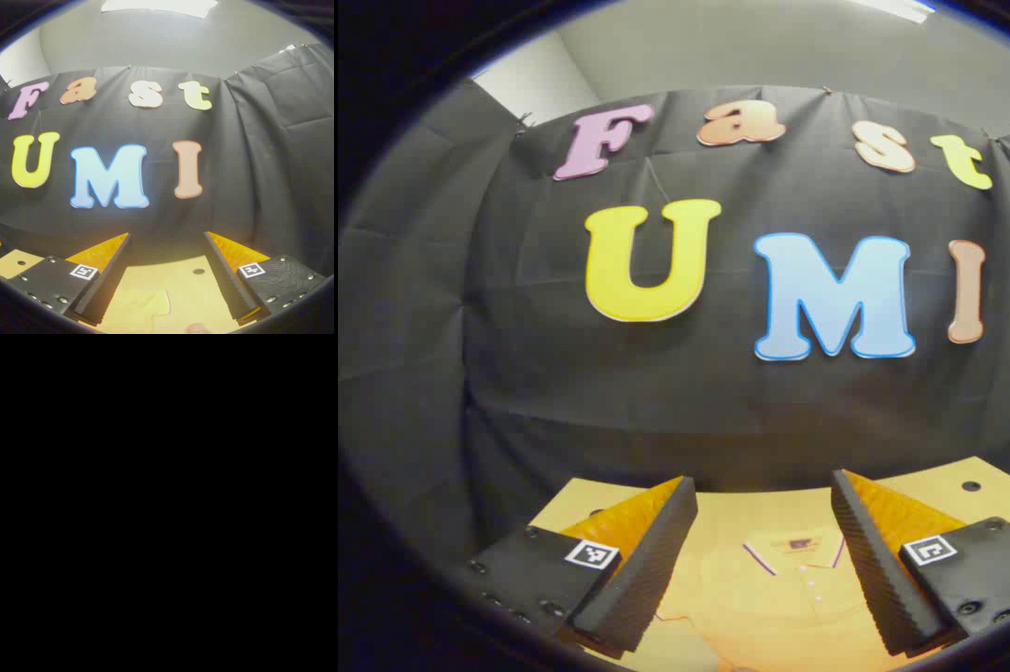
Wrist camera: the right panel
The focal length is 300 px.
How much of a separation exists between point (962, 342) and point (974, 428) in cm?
32.1

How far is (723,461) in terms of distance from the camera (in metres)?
0.688

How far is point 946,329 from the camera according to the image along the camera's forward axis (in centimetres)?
52.9

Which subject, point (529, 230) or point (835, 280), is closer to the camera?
point (835, 280)

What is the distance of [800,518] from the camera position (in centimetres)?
51.6

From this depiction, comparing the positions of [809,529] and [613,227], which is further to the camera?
[613,227]

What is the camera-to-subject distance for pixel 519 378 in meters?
0.848

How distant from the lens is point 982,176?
0.414 m

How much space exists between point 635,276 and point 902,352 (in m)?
0.701

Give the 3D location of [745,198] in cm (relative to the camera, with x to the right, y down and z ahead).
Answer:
(15.5, -39.1, 66.3)

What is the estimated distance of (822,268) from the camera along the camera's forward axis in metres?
0.612

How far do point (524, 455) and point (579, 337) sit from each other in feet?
1.672

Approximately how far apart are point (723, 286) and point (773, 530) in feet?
2.120

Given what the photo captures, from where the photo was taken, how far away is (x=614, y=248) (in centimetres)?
75.9

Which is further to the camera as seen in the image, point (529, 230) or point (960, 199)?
point (529, 230)

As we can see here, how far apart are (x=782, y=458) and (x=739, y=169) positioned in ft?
2.807

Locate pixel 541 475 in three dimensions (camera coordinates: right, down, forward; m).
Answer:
(-0.482, 0.501, 0.833)

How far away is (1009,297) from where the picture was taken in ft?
1.450

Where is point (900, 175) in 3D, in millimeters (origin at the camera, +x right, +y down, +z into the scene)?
(583, -537, 543)

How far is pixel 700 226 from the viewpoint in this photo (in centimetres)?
69.9

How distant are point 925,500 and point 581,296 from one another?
107.8 cm
